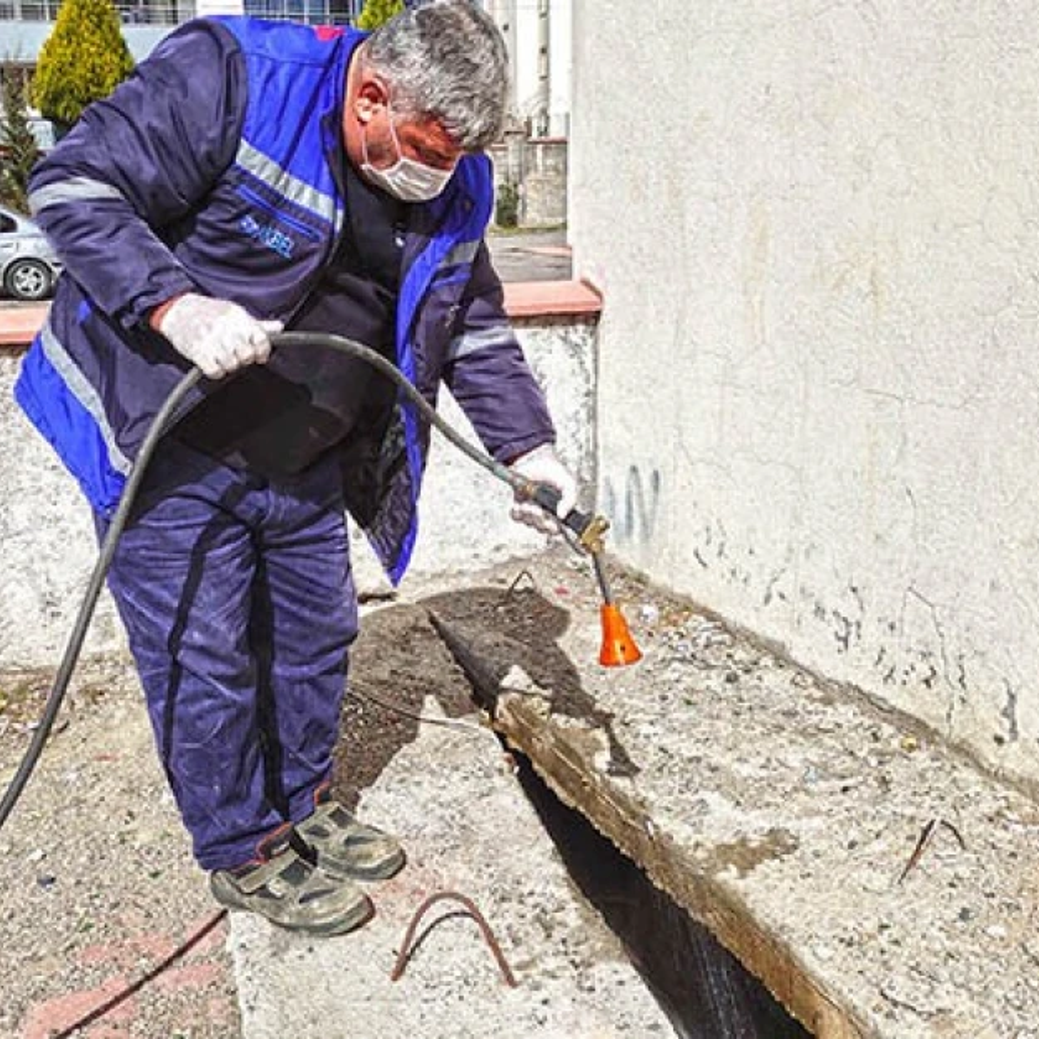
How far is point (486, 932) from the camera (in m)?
2.611
